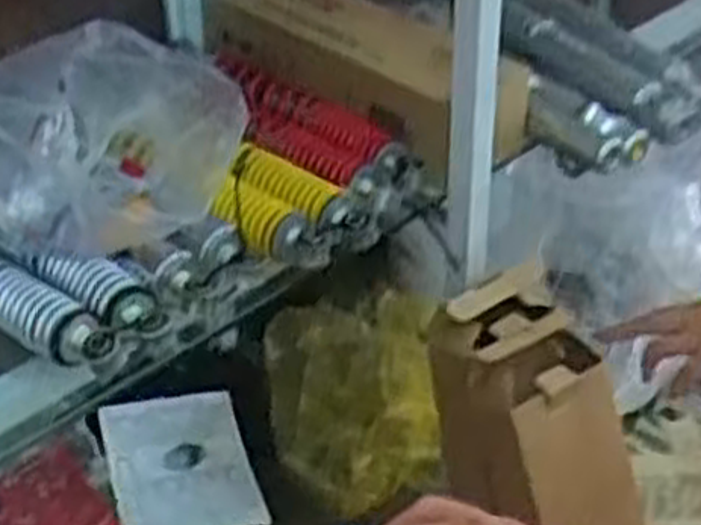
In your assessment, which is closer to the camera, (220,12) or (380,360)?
(220,12)

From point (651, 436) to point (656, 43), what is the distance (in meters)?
0.484

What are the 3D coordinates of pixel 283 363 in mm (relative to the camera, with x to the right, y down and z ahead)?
(-67, 102, 1163)

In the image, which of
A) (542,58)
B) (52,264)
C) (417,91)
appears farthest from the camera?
(542,58)

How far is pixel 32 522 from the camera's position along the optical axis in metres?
0.997

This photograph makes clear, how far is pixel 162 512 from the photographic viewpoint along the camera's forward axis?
3.610 ft

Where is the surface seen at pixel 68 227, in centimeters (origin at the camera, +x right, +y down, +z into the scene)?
(-19.4, -2.4, 79.6)

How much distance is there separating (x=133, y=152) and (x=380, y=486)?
18.07 inches

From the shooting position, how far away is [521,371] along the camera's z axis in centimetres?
92.8

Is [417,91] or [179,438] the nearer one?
[417,91]

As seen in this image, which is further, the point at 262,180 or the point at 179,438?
the point at 179,438

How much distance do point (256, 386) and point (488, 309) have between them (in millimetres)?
333

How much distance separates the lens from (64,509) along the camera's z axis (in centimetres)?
100.6

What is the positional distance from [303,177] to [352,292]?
0.316 m

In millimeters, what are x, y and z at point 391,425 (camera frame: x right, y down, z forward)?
(40, 159, 1131)

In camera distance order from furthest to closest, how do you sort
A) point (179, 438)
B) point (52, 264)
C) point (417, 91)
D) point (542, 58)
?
1. point (179, 438)
2. point (542, 58)
3. point (417, 91)
4. point (52, 264)

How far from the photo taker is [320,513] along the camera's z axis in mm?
1117

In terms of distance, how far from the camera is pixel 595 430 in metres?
0.929

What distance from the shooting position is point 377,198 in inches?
34.42

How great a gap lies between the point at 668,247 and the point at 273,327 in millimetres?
414

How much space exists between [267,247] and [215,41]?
306mm

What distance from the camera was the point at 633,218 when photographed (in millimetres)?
1196

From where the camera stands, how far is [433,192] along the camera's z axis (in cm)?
93.2
